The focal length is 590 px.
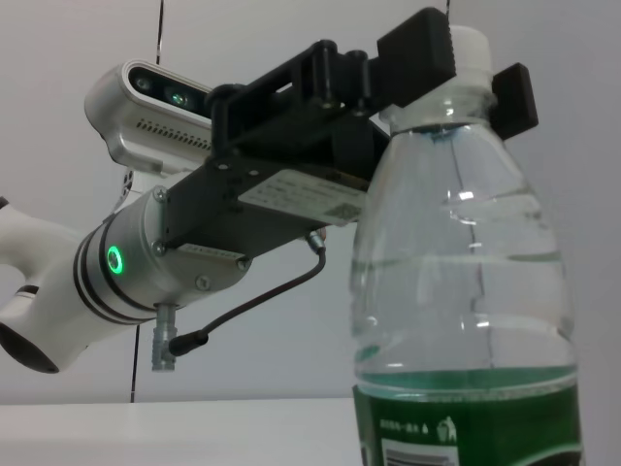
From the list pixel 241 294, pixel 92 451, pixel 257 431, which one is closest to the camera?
pixel 92 451

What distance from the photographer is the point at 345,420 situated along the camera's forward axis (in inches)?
28.30

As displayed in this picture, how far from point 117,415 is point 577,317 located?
20.05 inches

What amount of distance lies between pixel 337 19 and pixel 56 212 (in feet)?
1.439

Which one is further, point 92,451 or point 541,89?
point 541,89

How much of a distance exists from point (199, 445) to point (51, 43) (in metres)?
0.487

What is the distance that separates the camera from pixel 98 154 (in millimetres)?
716

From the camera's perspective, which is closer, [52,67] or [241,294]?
[52,67]

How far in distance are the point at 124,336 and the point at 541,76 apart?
1.922 ft

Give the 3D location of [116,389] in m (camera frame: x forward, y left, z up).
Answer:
(0.743, 0.251, -0.195)

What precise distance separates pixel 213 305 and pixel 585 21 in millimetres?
543

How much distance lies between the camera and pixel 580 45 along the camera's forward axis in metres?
0.613

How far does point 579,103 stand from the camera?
60.9cm

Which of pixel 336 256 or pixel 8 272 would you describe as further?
pixel 336 256

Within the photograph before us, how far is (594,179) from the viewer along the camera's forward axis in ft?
1.919

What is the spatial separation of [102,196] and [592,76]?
1.852ft

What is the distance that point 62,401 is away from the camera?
2.366ft

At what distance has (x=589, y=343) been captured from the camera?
1.905ft

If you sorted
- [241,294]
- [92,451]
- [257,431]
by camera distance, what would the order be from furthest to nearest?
1. [241,294]
2. [257,431]
3. [92,451]

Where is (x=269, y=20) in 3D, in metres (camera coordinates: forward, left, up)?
(0.770, 0.062, 0.279)

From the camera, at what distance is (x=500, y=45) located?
0.739 metres

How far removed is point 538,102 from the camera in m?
0.668

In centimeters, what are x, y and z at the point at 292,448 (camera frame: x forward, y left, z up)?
(61.9, 2.6, -22.3)
